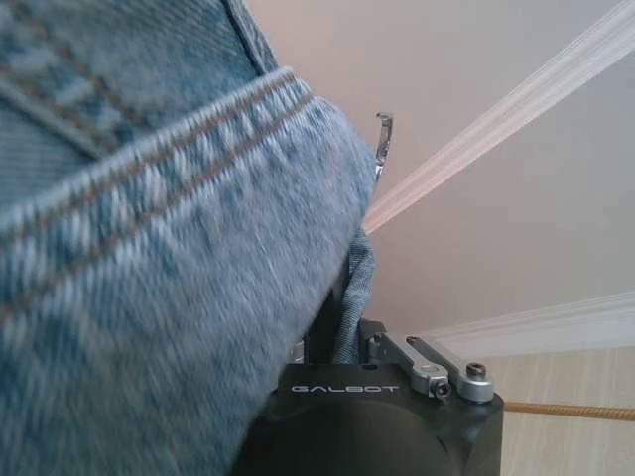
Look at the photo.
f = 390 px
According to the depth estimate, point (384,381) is 0.124 m from the camera.
